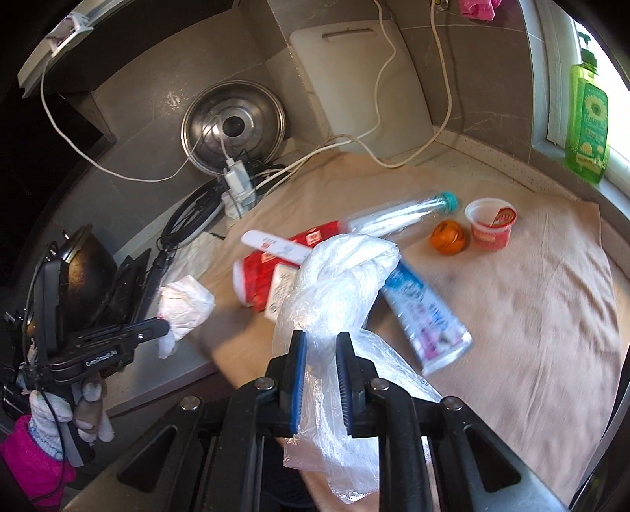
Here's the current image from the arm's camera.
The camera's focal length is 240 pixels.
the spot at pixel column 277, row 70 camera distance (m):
0.464
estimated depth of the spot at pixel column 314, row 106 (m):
0.442
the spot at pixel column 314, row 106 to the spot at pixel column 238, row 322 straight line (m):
0.462
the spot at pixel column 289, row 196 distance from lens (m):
0.486
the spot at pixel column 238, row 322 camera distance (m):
0.319
